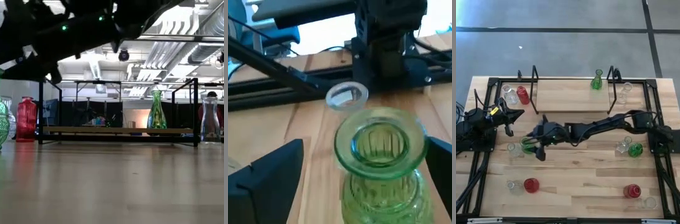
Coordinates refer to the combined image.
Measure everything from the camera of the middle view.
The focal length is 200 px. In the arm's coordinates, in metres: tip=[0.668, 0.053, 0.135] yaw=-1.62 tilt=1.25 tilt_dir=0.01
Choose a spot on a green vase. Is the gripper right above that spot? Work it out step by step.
Green vase: pixel (379, 144)
Where the gripper would land: (365, 146)
Offset right in the picture ≈ 0.007 m
Offset up in the picture ≈ -0.003 m
Picture right, in the arm's axes = (cos(yaw), sin(yaw)) = (cos(-1.62), sin(-1.62)) = (-0.049, -0.999)
Picture up, in the arm's axes = (-sin(yaw), cos(yaw)) = (0.999, -0.049)
Move = offset right * picture right + offset up * picture up = 0.007 * (-0.049, -0.999) + (-0.003) * (0.999, -0.049) = (-0.003, -0.007) m
New position = tip + move = (0.668, 0.053) + (-0.003, -0.007) = (0.665, 0.046) m
Length of the move = sqrt((-0.003)^2 + (-0.007)^2) = 0.008 m
Lined up (within 0.02 m)? 0.008 < 0.02, so yes
